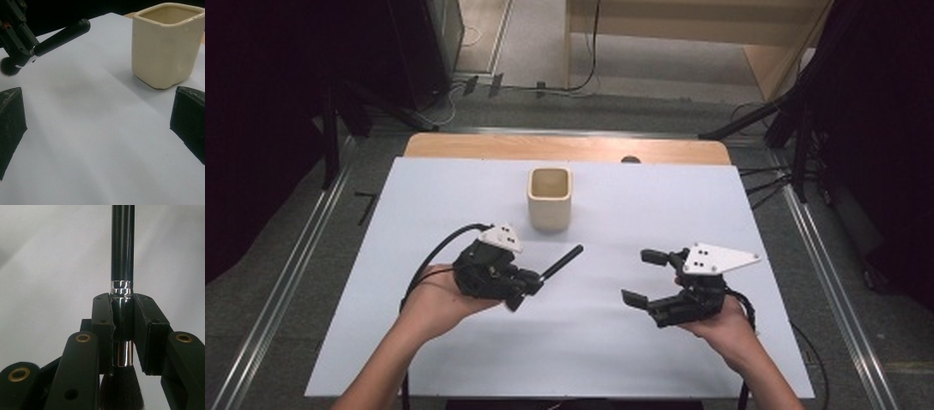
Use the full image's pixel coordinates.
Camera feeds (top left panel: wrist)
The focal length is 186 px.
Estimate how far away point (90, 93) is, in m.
0.324
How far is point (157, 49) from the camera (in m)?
0.259
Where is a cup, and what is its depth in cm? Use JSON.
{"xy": [170, 44], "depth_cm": 24.5}
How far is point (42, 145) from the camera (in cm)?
25.5
